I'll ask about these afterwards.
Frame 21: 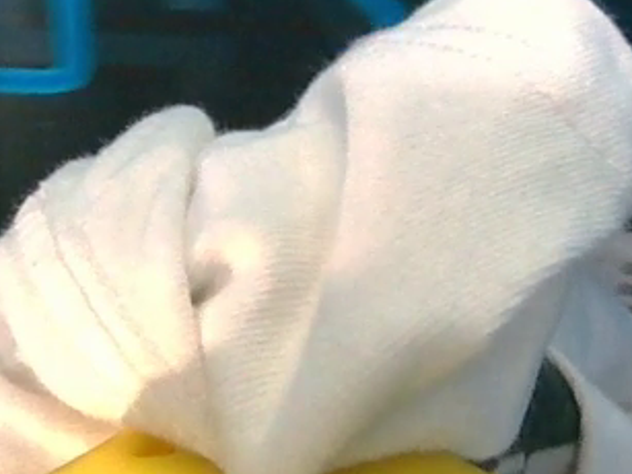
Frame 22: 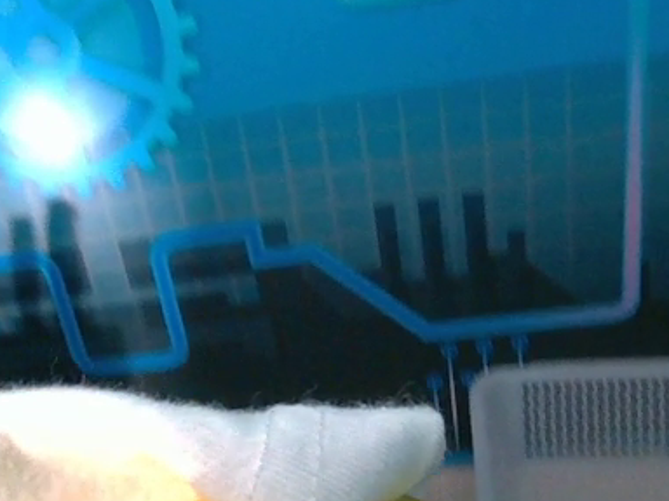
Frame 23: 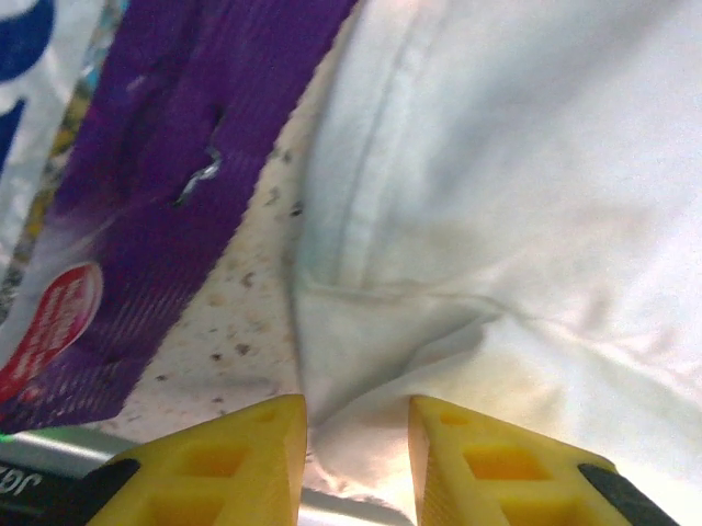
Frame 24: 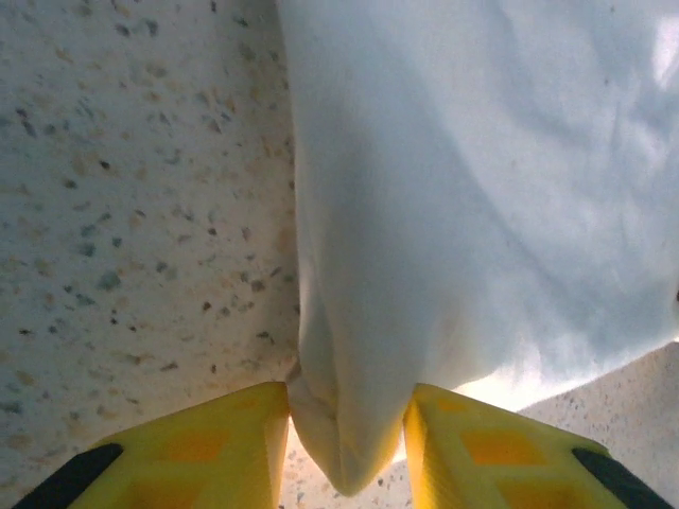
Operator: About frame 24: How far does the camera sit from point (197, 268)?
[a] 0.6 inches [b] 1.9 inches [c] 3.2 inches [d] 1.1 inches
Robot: [c] 3.2 inches
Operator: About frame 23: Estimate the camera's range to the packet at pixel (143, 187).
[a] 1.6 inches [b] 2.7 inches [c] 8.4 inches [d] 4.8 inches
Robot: [b] 2.7 inches
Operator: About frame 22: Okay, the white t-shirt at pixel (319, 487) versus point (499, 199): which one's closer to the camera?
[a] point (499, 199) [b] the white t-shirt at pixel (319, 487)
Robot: [b] the white t-shirt at pixel (319, 487)
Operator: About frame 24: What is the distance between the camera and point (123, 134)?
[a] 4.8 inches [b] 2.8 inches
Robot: [b] 2.8 inches
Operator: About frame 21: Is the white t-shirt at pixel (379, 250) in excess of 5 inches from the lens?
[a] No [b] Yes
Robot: [a] No
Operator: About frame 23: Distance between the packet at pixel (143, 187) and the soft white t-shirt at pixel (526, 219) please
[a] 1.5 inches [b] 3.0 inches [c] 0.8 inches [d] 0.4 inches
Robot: [b] 3.0 inches
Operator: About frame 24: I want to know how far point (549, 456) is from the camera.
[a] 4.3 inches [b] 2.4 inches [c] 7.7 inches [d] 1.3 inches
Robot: [b] 2.4 inches
